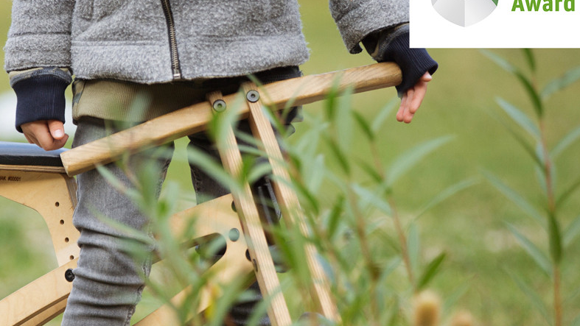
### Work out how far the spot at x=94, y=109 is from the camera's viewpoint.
About 151 cm from the camera.

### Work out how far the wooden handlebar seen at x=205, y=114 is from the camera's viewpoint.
About 148 cm from the camera.

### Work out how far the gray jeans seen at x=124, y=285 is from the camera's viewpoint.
About 153 cm from the camera.

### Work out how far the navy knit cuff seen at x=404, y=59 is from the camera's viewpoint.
About 149 cm from the camera.

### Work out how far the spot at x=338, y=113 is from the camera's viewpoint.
About 119 cm from the camera.

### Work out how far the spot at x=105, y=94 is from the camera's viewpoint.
About 151 cm from the camera.

